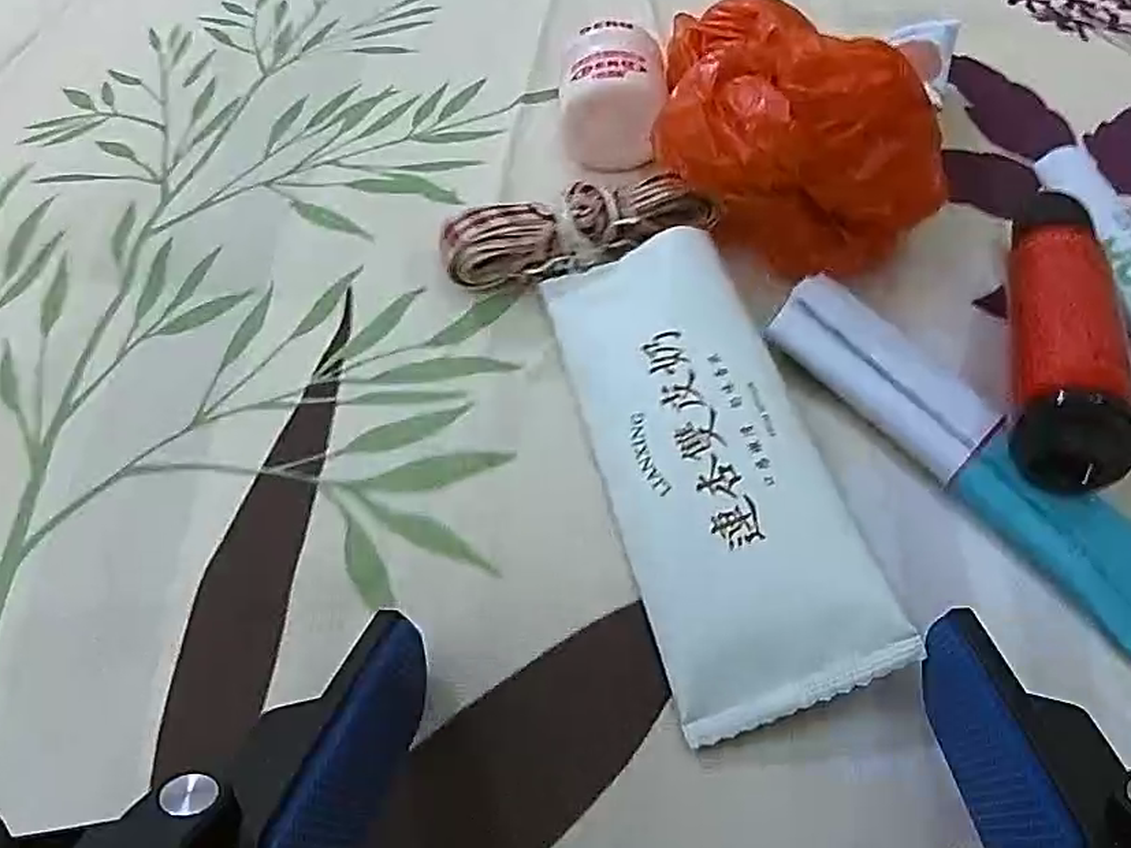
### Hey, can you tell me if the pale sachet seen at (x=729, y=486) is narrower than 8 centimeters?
yes

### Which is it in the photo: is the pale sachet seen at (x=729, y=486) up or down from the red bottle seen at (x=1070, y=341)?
down

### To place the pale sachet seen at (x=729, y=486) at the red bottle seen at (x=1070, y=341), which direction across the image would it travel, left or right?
right

